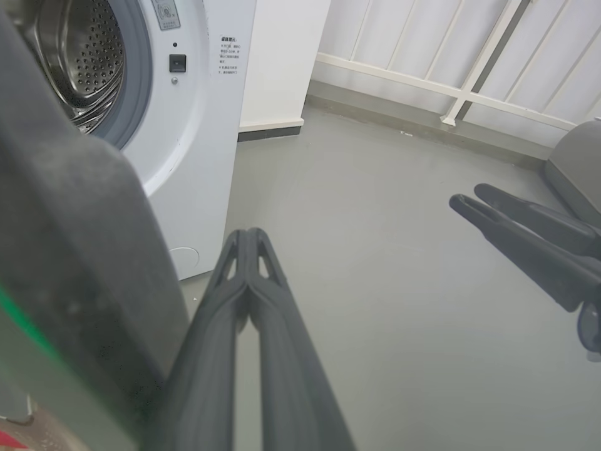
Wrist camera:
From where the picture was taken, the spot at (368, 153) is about 144 centimetres away.
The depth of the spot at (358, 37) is 172 centimetres.
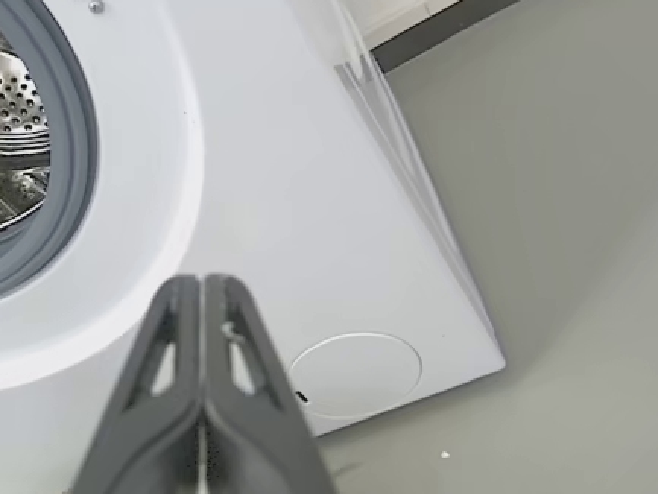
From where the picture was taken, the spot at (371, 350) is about 63 centimetres away.
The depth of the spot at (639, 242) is 74 centimetres.
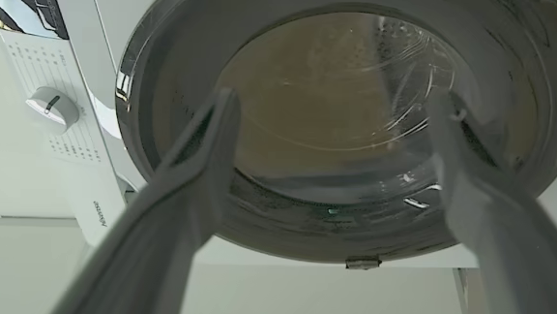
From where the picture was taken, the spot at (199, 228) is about 9 centimetres away.
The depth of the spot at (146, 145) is 52 centimetres.
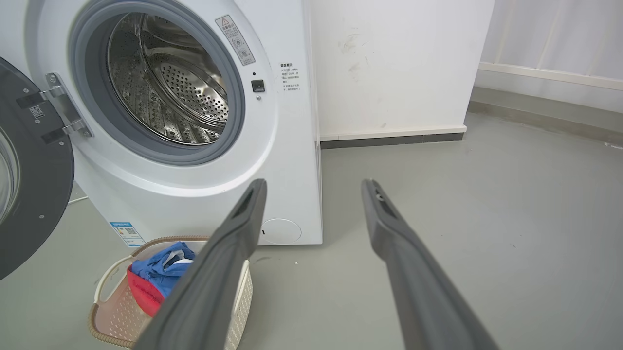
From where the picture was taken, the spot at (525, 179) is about 88 centimetres away.
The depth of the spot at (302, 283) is 63 centimetres.
